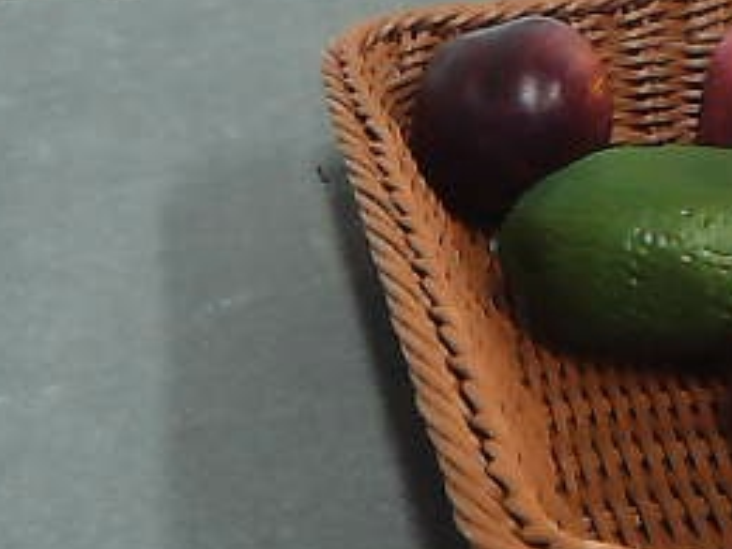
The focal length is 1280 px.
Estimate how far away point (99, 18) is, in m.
0.67
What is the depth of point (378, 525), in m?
0.31
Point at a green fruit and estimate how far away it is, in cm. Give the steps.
Position in the image: (654, 249)
Opposite edges: (674, 144), (674, 358)
Apparent size = 358 - 144 = 214 px
Physical size: about 5.5 cm
Depth = focal length * physical size / apparent size = 1280 * 5.5 / 214 = 32.9 cm
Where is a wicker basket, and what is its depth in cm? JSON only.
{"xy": [615, 516], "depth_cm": 28.9}
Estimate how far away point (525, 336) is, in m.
0.35
